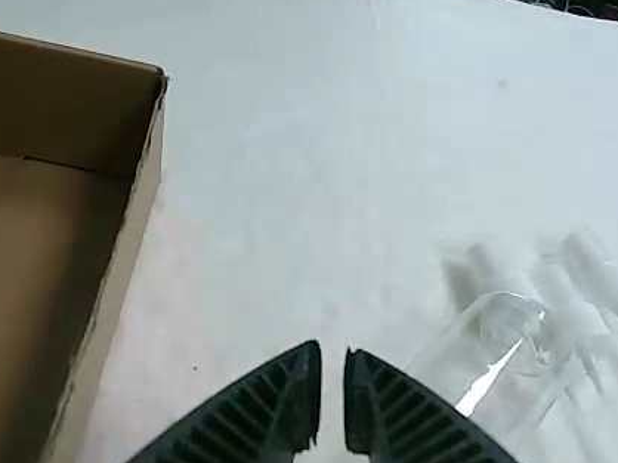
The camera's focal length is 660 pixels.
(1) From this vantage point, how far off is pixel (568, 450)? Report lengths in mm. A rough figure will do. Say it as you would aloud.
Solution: two hundred twenty-two millimetres
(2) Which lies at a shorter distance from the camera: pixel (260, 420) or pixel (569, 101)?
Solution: pixel (260, 420)
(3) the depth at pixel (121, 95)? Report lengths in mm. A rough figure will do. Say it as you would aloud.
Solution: two hundred forty-three millimetres
